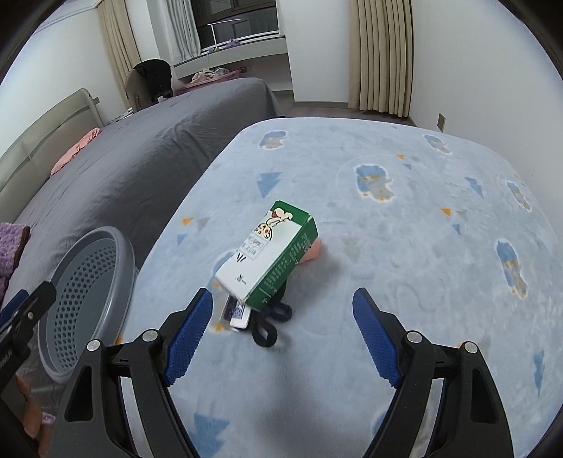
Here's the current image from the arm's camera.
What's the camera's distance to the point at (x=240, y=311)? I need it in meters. approximately 0.165 m
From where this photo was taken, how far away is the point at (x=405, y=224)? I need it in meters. approximately 0.216 m
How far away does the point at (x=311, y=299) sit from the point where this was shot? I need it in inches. approximately 7.1 in
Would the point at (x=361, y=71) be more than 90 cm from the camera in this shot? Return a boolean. true
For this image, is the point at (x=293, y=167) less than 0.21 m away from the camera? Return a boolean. false
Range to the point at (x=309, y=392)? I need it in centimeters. approximately 13.1 cm
